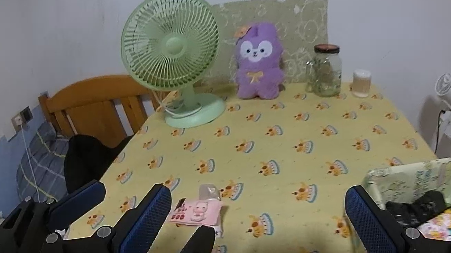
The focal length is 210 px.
<question>Subtracting the camera distance of the green fan from that of the fuzzy purple plush, is the result negative or positive? Answer in JSON.</question>
<answer>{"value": "positive"}</answer>
<question>If a plate must go to the left of both the fuzzy purple plush and the green fan in the image, which one must it go beside, the fuzzy purple plush or the green fan? Answer in JSON.</question>
<answer>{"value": "the green fan"}</answer>
<question>Pushing the green fan over toward the fuzzy purple plush: right or left, camera view? Answer in JSON.</question>
<answer>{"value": "right"}</answer>
<question>Imagine walking toward the camera from a point far beyond both objects along its line of sight. Which would you reach second, the fuzzy purple plush or the green fan? Answer in JSON.</question>
<answer>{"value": "the green fan"}</answer>
